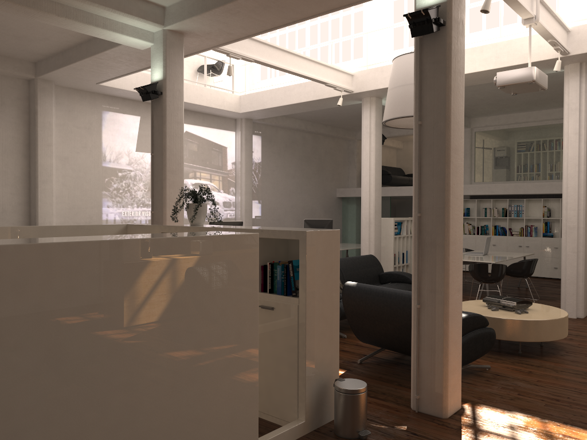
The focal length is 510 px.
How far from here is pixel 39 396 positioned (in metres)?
2.91

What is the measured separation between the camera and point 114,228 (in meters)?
6.57

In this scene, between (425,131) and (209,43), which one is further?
(209,43)

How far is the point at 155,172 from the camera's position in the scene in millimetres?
8326

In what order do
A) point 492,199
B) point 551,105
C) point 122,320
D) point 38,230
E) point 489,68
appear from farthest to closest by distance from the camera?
1. point 492,199
2. point 551,105
3. point 489,68
4. point 38,230
5. point 122,320

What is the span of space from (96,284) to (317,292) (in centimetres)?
227

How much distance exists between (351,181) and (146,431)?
18.2 metres

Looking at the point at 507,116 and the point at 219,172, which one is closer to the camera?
the point at 219,172

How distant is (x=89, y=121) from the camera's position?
1254 cm

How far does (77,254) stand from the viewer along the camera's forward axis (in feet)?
10.1

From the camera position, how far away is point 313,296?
4.83 meters

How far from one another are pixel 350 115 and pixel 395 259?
5.83 meters

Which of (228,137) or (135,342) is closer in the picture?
(135,342)

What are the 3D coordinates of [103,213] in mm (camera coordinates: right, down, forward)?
(-4806, -152, 12857)

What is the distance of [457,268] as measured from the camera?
17.3ft

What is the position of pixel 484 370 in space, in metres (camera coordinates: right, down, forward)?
(2.52, 1.99, 6.71)

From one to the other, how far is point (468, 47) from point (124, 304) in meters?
10.8

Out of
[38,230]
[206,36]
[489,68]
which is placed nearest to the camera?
[38,230]

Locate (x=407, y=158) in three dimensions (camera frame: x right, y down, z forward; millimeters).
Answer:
(5337, -2849, 23725)

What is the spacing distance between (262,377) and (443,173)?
275 cm

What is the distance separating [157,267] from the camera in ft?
11.5

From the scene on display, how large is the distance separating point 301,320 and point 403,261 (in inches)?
387

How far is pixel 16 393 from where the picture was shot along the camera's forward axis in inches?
111
